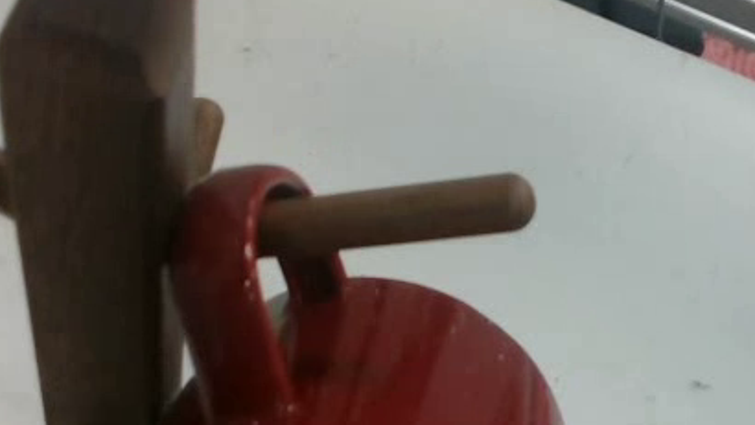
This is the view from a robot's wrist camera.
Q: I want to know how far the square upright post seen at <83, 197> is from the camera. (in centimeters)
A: ~16.7 centimeters
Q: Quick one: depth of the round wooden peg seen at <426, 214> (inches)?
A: ~6.9 inches
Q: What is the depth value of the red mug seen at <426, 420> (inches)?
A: ~7.3 inches
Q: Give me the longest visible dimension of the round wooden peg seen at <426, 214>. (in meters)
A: ~0.046 meters
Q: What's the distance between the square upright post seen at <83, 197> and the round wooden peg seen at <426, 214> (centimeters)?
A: ~5.1 centimeters
